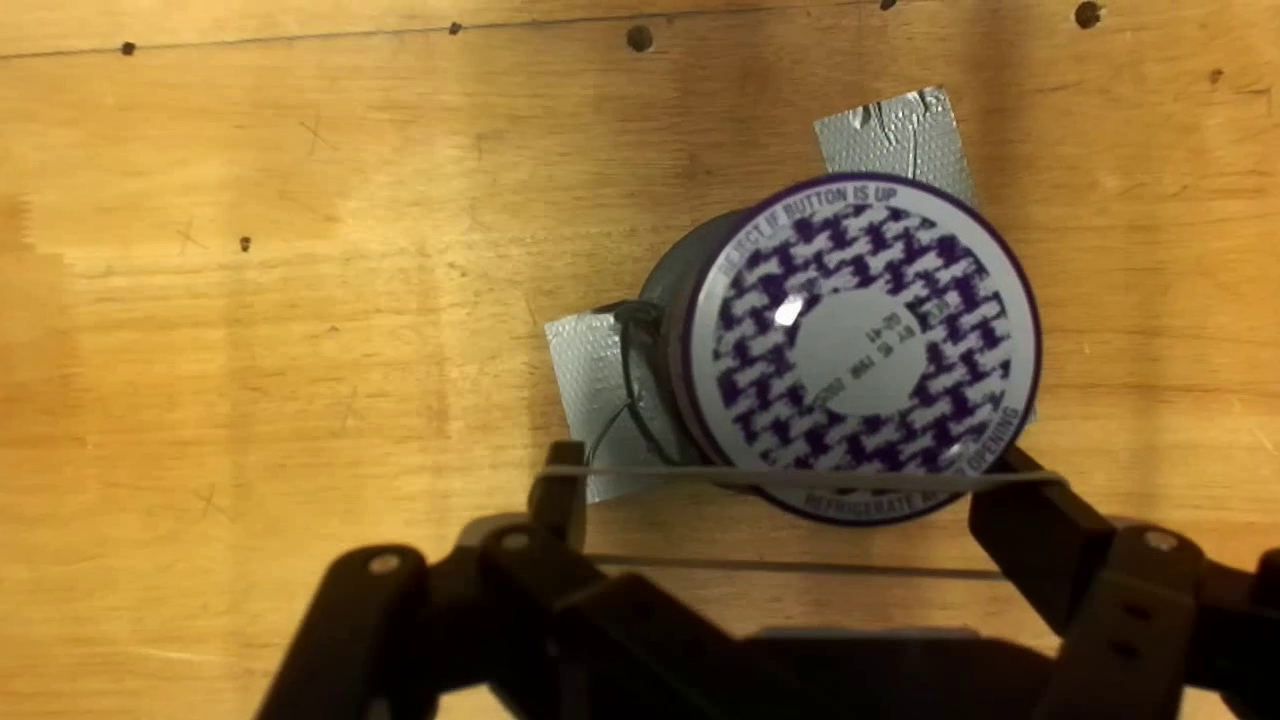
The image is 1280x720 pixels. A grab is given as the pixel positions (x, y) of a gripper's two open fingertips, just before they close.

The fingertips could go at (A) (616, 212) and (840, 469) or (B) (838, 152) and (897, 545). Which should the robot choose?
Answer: B

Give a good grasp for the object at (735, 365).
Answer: [[833, 160], [835, 546]]

